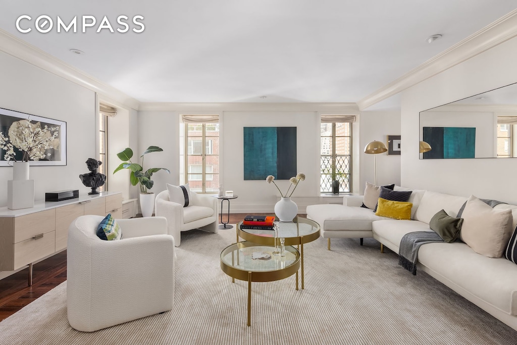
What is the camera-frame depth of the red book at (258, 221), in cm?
281.1
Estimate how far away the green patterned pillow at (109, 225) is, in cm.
195.1
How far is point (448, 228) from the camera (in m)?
2.414
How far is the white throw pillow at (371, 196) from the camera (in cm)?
390.4
